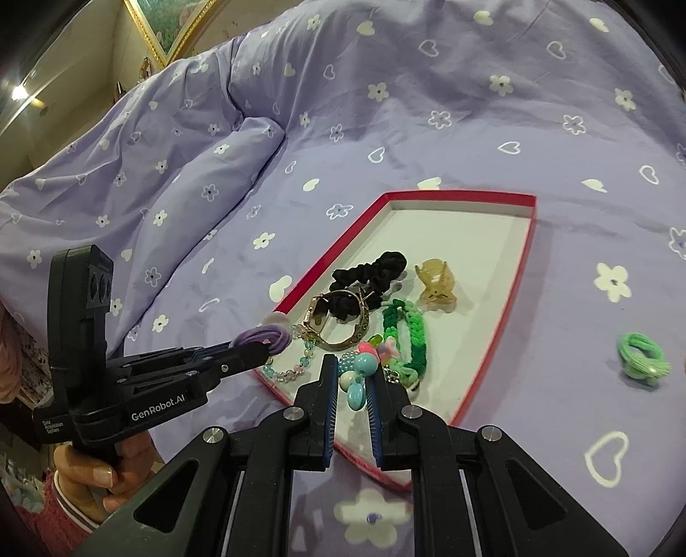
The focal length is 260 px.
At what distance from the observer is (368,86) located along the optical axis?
0.41m

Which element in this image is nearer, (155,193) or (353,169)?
(353,169)

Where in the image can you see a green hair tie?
[641,356]

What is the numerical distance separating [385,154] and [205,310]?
0.40m

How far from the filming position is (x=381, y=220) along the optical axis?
0.35m

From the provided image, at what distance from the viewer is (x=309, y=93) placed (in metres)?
0.50

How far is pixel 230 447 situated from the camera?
6.2 centimetres

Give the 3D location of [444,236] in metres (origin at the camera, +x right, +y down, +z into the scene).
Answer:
(0.107, -0.064, 0.276)

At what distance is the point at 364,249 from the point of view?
324mm

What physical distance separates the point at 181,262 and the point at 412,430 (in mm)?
644

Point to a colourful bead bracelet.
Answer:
(359, 371)

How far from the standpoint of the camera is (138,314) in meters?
0.47

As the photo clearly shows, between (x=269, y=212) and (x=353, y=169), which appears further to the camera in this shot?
(x=269, y=212)

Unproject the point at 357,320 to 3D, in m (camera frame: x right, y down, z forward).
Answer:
(0.009, 0.025, 0.250)

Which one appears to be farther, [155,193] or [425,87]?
[155,193]

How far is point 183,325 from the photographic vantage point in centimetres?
36.7

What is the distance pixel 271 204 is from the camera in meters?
0.52

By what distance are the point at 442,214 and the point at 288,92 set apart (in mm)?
556

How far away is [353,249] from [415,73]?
0.37 metres
